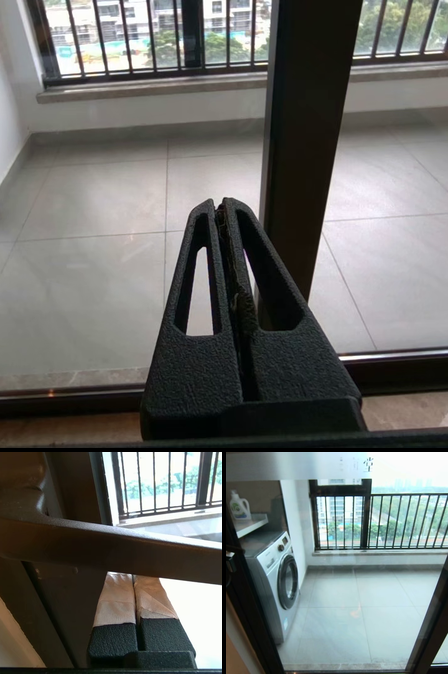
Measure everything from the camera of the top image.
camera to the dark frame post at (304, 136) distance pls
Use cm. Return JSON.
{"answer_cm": 46.7}

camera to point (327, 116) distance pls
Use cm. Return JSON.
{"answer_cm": 45.3}

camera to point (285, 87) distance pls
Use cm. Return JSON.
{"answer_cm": 43.5}

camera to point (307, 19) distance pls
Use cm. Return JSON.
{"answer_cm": 39.1}

